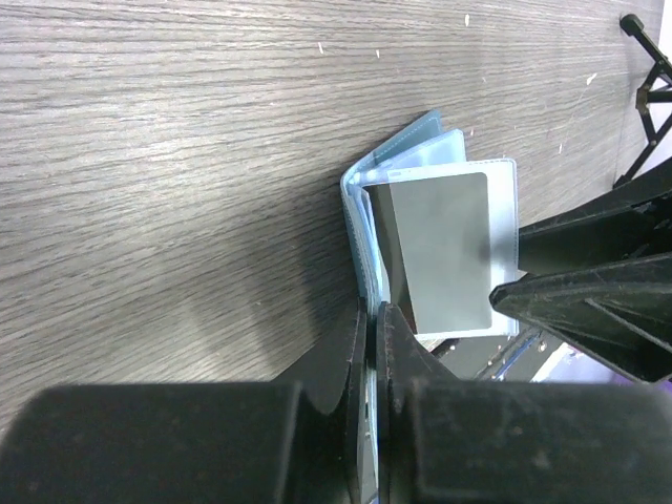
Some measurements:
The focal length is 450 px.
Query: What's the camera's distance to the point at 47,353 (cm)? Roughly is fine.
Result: Estimated at 13 cm.
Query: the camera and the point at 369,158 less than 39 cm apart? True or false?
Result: True.
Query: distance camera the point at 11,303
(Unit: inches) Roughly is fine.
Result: Maybe 5 in.
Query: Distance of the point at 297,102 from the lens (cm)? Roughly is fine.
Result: Around 18 cm.
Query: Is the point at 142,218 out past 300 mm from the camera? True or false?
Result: False.
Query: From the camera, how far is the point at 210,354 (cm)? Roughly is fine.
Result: That's 17 cm.
